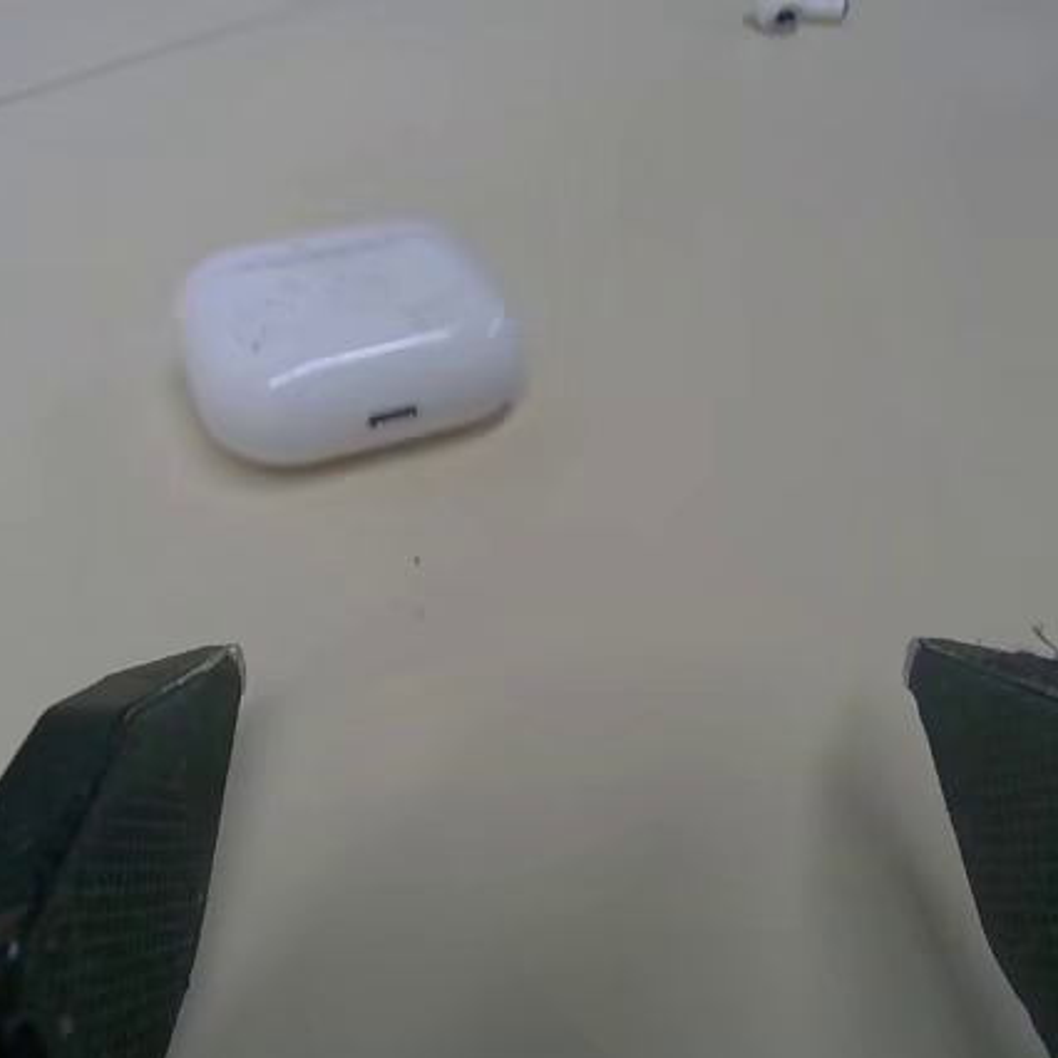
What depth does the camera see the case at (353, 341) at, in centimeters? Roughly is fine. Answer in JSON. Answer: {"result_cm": 14}
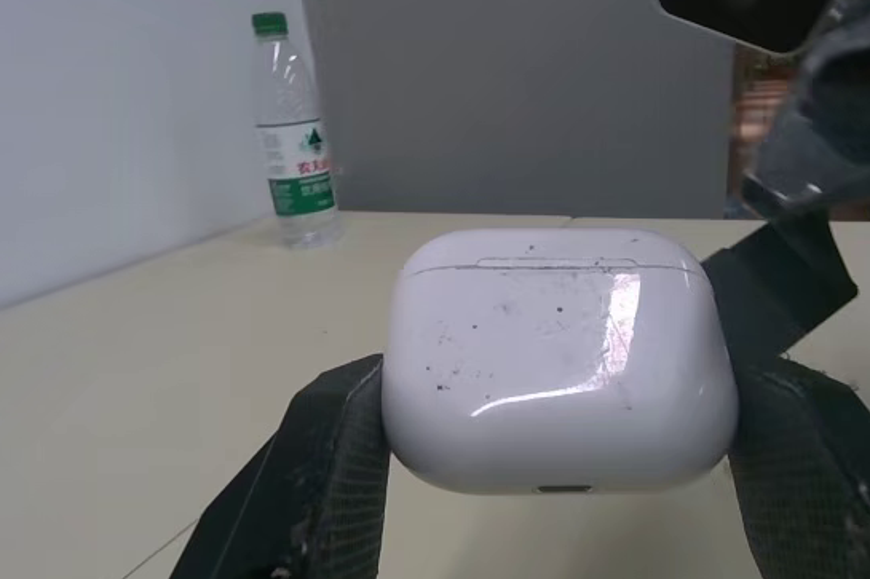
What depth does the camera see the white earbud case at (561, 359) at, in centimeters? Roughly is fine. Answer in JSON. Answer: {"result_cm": 8}
